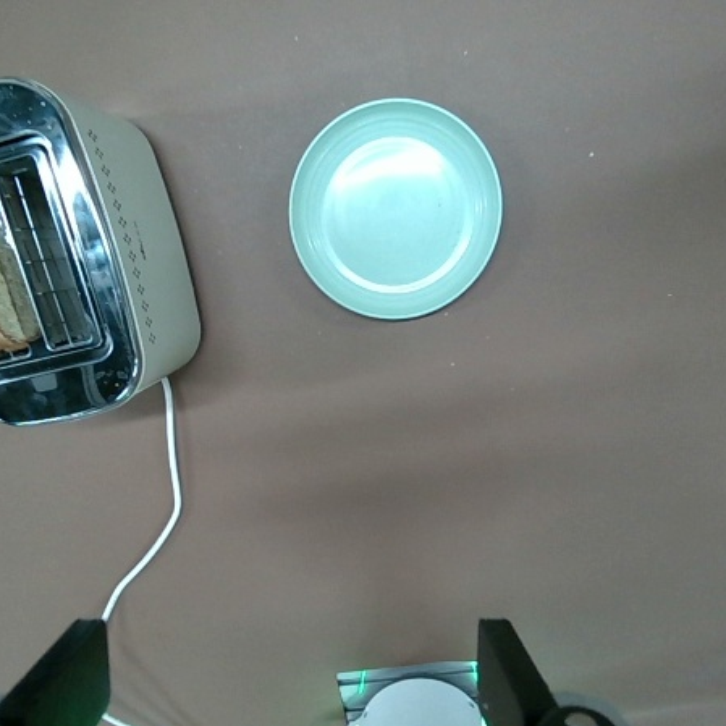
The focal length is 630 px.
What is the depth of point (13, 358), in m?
0.477
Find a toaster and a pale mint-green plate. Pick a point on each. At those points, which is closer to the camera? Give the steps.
Toaster: at (65, 178), depth ~ 44.5 cm
Pale mint-green plate: at (396, 193), depth ~ 59.4 cm
Compare the depths: 44.5 < 59.4
Answer: toaster
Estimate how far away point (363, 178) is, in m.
0.592
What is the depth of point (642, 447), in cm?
64.5
